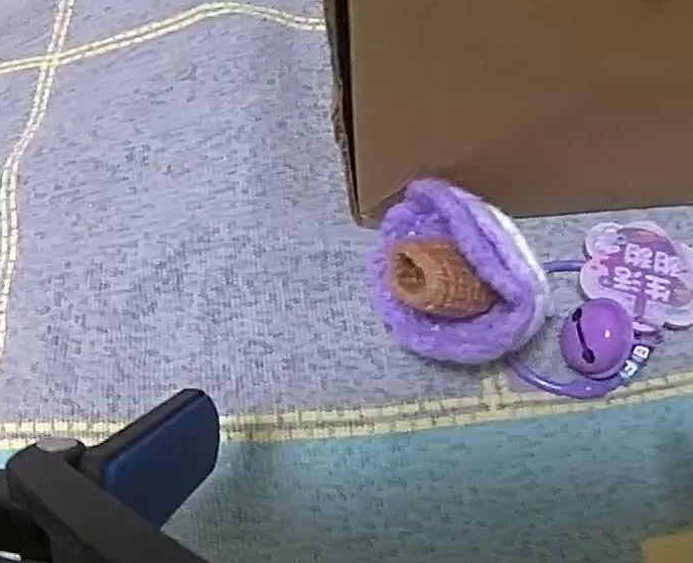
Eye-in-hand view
Determine the distance from the surface at (193, 90) to the surface at (356, 553).

About 15.5 cm

From this vantage point, how far off is the surface at (79, 119)?

About 24.4 cm

Which lies at a shorter distance from the camera: the surface at (641, 355) or the surface at (19, 42)?

The surface at (641, 355)

Is the surface at (94, 340) nearer to the camera than the surface at (356, 553), or the other way round?

The surface at (356, 553)

